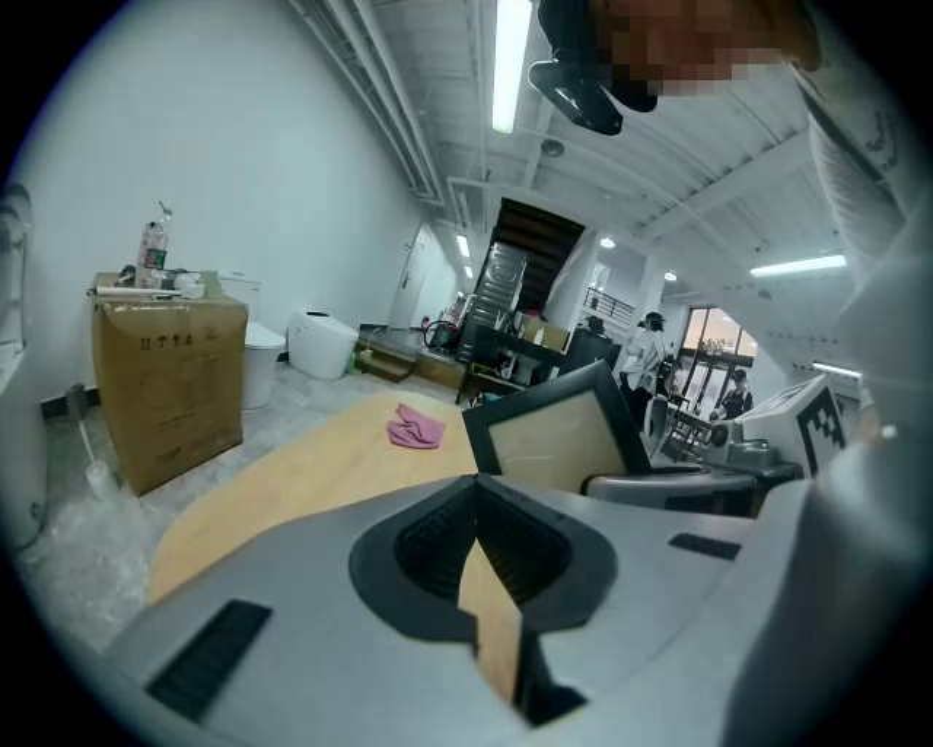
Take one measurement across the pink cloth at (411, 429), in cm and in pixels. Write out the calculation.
Actual size: about 16.0 cm
Endpoints: (391, 420), (440, 443)
Size in pixels = sqrt((440 - 391)^2 + (443 - 420)^2) = 54 px
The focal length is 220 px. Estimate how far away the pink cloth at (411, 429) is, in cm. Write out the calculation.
Distance = focal length * actual size / size in pixels = 220 * 16.0 / 54 = 65.2 cm
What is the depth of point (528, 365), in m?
2.879
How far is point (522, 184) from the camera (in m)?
2.159
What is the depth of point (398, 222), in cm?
271.0
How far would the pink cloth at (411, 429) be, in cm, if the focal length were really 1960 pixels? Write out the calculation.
Distance = focal length * actual size / size in pixels = 1960 * 16.0 / 54 = 580.7 cm
